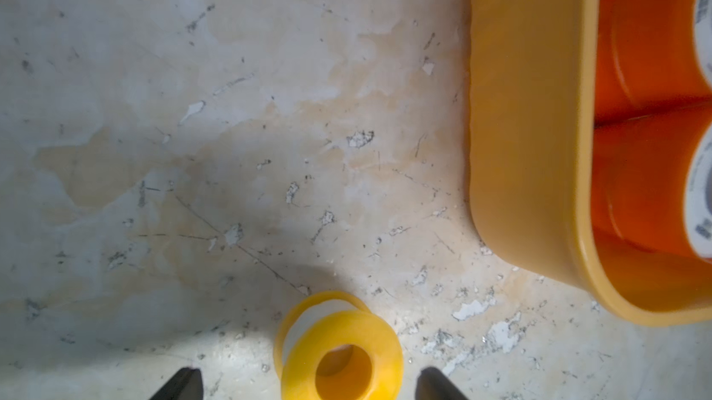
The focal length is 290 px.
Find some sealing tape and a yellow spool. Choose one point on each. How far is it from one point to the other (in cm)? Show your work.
Sealing tape: at (652, 215), depth ≈ 13.6 cm
Yellow spool: at (362, 376), depth ≈ 12.9 cm
Offset in the image plane ≈ 15.5 cm
Depth offset = 13.6 − 12.9 = 0.7 cm
Distance = √(offset in the image plane² + depth offset²) = √(15.5² + 0.7²) = 15.5 cm
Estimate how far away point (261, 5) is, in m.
0.131
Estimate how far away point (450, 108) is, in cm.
15.6
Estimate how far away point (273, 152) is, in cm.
13.6
